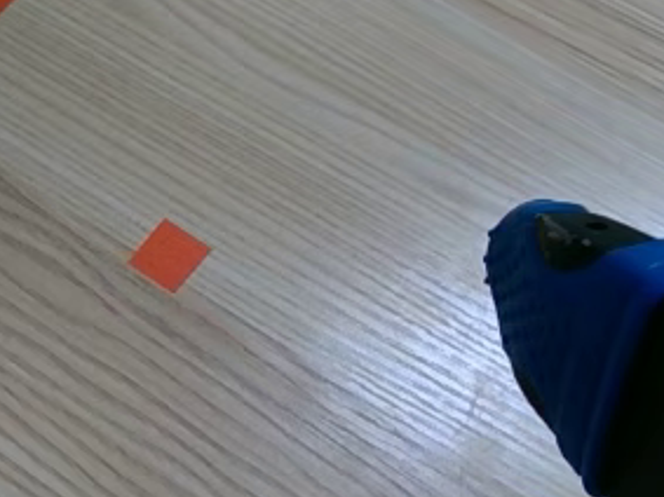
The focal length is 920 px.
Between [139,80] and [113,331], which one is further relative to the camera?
[139,80]

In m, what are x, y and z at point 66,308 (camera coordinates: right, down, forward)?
(-0.085, 0.019, 0.291)

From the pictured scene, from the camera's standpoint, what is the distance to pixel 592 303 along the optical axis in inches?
3.98

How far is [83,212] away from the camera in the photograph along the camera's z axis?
0.998 feet

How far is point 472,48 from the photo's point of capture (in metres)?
0.360

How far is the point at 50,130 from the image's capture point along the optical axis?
31.4cm

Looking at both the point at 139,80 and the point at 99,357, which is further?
the point at 139,80

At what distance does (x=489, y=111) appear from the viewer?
350 millimetres

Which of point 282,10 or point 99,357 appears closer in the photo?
point 99,357

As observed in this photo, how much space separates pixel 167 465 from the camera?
0.278m

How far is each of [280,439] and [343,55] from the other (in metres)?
0.148

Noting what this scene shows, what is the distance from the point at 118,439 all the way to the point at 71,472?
17 millimetres

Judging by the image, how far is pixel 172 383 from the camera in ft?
0.944

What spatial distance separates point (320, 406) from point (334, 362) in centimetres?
1.5

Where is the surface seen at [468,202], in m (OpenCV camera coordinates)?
(0.048, -0.017, 0.333)

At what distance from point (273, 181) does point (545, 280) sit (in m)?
0.219

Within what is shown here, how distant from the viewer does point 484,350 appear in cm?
31.1

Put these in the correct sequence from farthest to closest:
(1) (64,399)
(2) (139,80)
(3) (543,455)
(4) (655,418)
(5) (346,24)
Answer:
(5) (346,24)
(2) (139,80)
(3) (543,455)
(1) (64,399)
(4) (655,418)

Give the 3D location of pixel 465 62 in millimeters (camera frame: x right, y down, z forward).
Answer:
(51, -72, 357)

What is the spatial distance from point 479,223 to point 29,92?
16.7 centimetres

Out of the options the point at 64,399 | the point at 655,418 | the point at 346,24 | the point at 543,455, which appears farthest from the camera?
the point at 346,24

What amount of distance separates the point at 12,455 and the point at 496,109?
0.691ft

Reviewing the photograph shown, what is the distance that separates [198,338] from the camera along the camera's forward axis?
0.968 ft
